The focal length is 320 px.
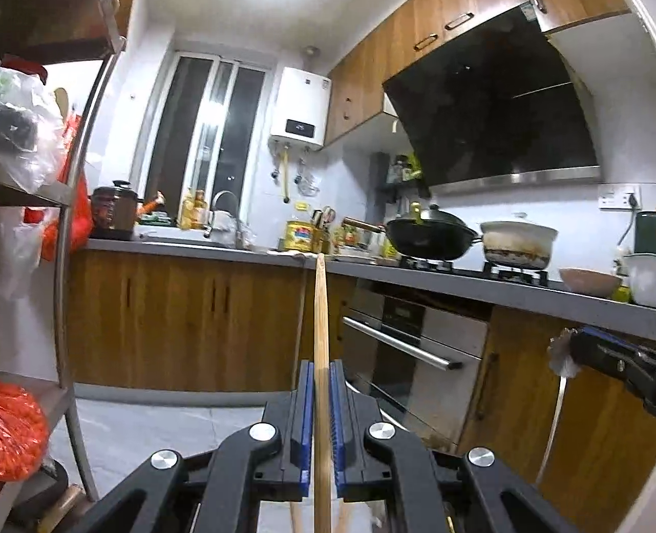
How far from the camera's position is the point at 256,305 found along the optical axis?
144.9cm

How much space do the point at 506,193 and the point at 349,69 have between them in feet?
4.088

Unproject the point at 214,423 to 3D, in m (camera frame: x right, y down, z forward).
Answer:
(-0.521, 0.708, 1.248)

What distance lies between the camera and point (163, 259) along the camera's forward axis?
1.255 m

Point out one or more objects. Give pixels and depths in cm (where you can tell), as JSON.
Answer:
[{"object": "wooden chopstick", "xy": [321, 318]}, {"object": "wok", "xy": [430, 236], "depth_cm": 105.7}, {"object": "oven", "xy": [415, 359]}]

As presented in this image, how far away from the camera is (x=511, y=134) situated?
0.949 metres

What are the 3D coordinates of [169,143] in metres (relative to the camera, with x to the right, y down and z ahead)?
(-1.047, -0.849, 1.819)

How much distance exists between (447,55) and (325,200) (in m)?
1.239

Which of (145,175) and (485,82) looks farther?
(145,175)

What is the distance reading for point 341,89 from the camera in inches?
70.84

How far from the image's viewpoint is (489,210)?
1.230 meters

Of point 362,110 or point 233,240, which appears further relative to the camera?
point 233,240

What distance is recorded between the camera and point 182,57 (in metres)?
1.772

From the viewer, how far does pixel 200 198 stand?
1.886m

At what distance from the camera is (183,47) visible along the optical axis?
172.5cm

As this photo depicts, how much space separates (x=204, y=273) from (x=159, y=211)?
30.66 inches

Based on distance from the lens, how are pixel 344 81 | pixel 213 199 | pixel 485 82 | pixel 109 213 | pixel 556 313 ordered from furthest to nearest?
pixel 213 199 > pixel 344 81 > pixel 109 213 > pixel 485 82 > pixel 556 313

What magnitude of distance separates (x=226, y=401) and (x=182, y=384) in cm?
24.2
